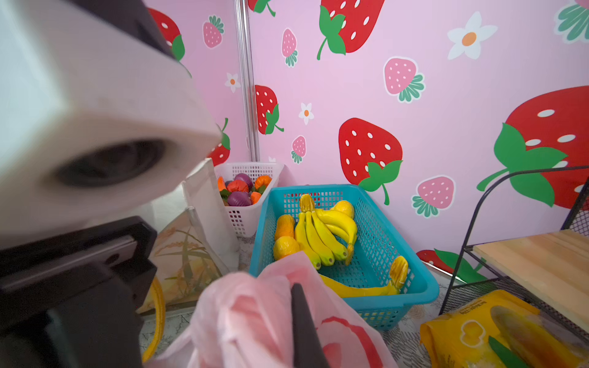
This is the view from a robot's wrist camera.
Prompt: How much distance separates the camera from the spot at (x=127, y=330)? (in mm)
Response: around 66 mm

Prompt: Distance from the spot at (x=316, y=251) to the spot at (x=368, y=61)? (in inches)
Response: around 16.3 in

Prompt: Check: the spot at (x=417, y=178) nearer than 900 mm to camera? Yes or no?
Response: yes

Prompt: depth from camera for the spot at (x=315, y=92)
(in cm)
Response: around 60.1 cm

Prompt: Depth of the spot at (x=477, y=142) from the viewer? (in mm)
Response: around 367 mm

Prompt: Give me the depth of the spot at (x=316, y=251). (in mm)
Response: around 419 mm

